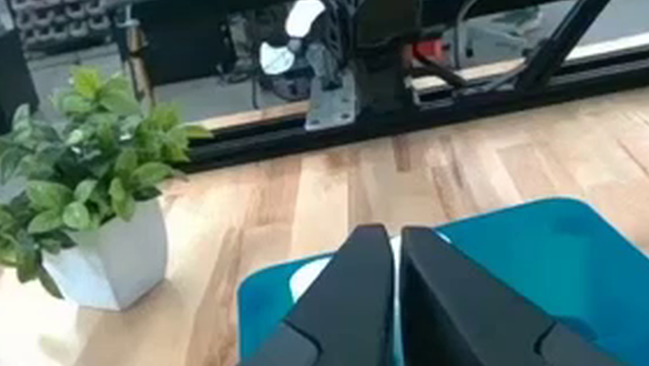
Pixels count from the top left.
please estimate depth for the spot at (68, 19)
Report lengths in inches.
140.3in
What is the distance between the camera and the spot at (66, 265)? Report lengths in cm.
45.9cm
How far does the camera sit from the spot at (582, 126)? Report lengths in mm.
599mm
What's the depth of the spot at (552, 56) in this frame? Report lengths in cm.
66.0cm
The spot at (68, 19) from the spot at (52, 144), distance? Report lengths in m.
3.386m
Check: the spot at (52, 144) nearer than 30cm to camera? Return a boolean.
False
